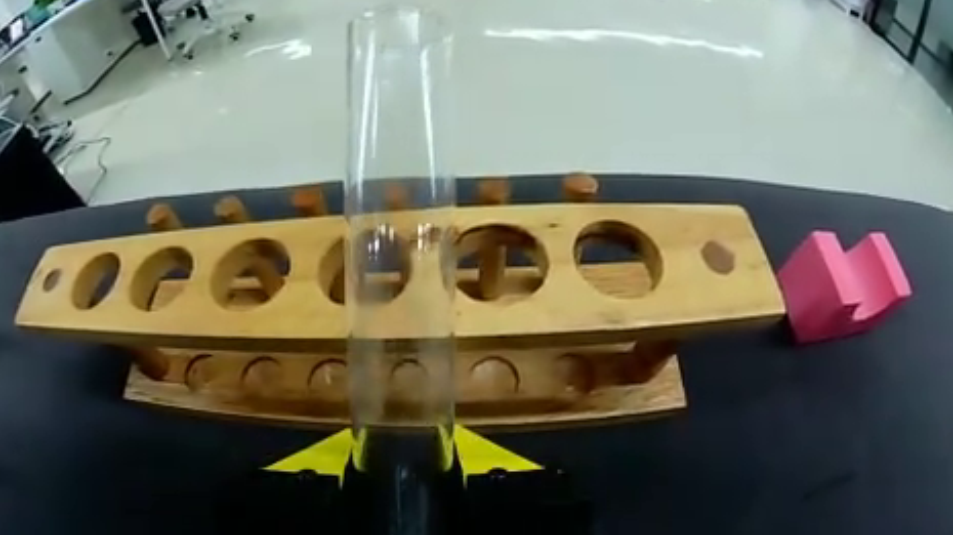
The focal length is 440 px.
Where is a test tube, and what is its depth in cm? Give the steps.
Pixel: (398, 195)
Edges: (349, 362), (453, 362)
Size in the image = 453 − 349 = 104 px
Physical size ≈ 2.2 cm
Distance = focal length × physical size / size in the image = 440 × 2.2 / 104 = 9.3 cm
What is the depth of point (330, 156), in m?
1.489
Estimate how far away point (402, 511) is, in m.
0.090
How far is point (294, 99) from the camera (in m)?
1.756
